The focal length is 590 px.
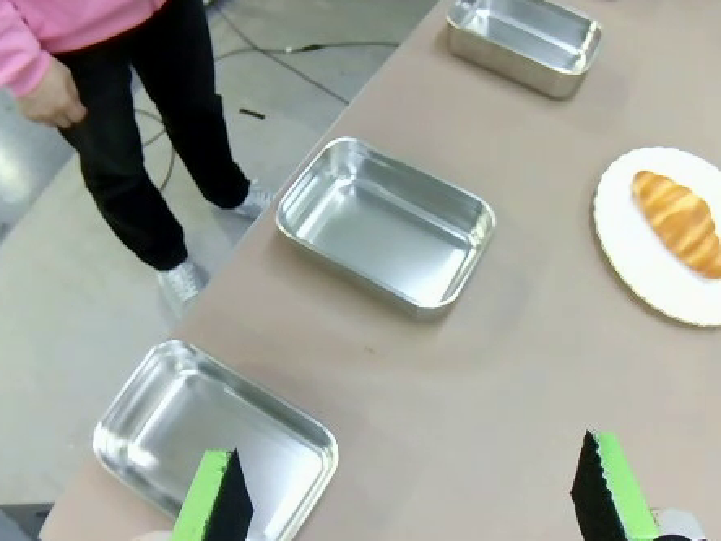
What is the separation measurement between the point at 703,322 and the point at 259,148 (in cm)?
146.4

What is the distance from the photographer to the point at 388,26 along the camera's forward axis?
2001mm

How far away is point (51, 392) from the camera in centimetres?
145.2

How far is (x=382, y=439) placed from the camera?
0.497 meters

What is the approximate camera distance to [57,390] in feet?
4.771

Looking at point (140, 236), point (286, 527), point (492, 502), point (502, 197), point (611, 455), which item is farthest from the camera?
point (140, 236)

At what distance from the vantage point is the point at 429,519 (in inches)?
18.26

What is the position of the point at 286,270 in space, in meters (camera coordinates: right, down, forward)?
(-0.072, 0.000, 0.570)

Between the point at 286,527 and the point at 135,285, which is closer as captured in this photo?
the point at 286,527

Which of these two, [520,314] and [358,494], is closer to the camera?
[358,494]

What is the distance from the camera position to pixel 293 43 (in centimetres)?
196.8

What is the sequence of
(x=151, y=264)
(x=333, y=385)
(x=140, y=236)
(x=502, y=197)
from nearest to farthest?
(x=333, y=385)
(x=502, y=197)
(x=140, y=236)
(x=151, y=264)

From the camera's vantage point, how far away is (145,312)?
1.558 m

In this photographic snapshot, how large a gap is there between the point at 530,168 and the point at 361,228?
203 mm

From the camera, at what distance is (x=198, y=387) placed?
50.9cm

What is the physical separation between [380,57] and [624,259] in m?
1.557

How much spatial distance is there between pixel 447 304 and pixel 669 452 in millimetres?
258

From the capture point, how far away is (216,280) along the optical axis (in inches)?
22.23

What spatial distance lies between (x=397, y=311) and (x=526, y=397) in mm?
144

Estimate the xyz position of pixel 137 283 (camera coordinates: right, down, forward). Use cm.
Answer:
(-63.4, 3.2, 159.6)

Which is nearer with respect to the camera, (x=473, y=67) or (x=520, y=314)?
(x=520, y=314)

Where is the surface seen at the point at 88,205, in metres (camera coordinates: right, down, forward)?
(-0.851, -0.211, 1.712)

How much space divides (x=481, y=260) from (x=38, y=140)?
1.826m
